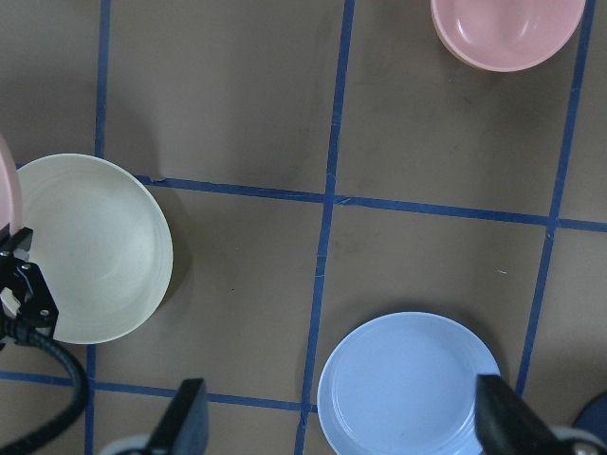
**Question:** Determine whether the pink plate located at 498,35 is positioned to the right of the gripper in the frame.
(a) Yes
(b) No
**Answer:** (a) Yes

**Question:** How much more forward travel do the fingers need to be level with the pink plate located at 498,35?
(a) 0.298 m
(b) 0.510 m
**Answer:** (a) 0.298 m

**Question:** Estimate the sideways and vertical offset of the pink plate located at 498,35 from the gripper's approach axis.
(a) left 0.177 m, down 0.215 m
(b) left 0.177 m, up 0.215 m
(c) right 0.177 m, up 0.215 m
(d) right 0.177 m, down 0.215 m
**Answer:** (c) right 0.177 m, up 0.215 m

